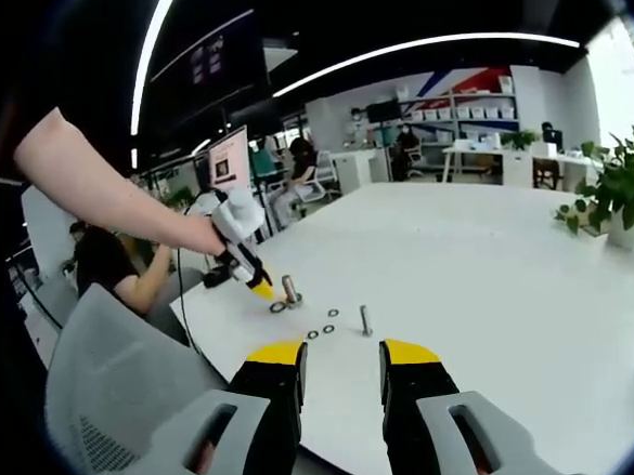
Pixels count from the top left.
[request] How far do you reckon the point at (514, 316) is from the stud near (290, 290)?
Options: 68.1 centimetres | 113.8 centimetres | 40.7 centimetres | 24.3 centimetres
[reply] 40.7 centimetres
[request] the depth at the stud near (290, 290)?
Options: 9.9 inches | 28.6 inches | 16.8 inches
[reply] 16.8 inches
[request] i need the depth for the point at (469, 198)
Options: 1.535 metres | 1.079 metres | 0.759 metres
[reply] 0.759 metres
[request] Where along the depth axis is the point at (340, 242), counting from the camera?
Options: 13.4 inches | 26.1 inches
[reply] 26.1 inches
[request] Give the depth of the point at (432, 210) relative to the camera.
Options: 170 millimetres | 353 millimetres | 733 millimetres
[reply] 733 millimetres
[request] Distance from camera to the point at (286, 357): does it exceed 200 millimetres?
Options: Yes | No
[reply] No
